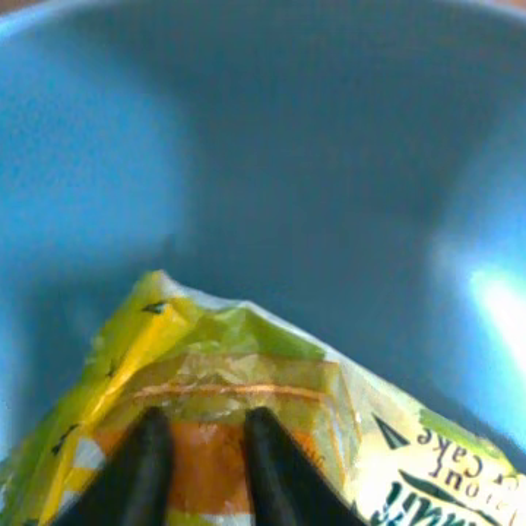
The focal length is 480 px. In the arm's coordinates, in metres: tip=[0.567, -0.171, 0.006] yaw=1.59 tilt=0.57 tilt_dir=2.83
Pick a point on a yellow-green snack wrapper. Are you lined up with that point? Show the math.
Yellow-green snack wrapper: pixel (196, 355)
Going straight down, the gripper lands at: (198, 432)
Gap right in the picture ≈ -0.003 m
Gap up in the picture ≈ 0.017 m
Picture right, in the arm's axes = (cos(yaw), sin(yaw)) = (cos(1.59), sin(1.59)) = (-0.019, 1.000)
Picture up, in the arm's axes = (-sin(yaw), cos(yaw)) = (-1.000, -0.019)
Move = gap right × picture right + gap up × picture up = -0.003 × (-0.019, 1.000) + 0.017 × (-1.000, -0.019) = (-0.017, -0.003) m
New position = tip + move = (0.567, -0.171) + (-0.017, -0.003) = (0.550, -0.174) m
Length of the move = √((-0.017)² + (-0.003)²) = 0.017 m
Lined up (within 0.02 m)? 0.017 < 0.02, so yes
